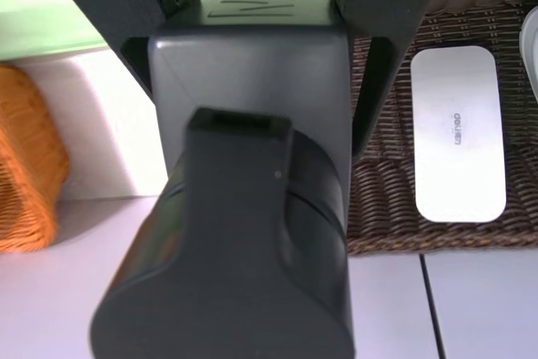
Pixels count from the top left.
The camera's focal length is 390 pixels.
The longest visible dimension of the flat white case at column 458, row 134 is 13.1 cm.
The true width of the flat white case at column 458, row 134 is 6.1 cm.
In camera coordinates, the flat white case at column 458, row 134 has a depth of 28.1 cm.
